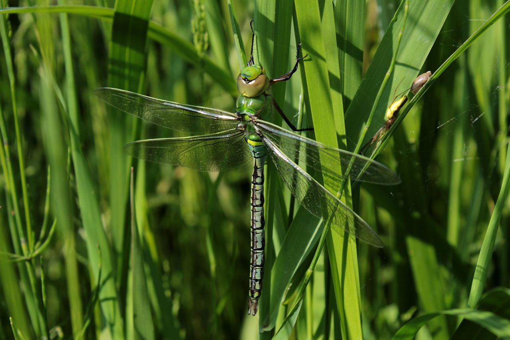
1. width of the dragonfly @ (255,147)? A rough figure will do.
9 cm.
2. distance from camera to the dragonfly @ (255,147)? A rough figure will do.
14 cm.
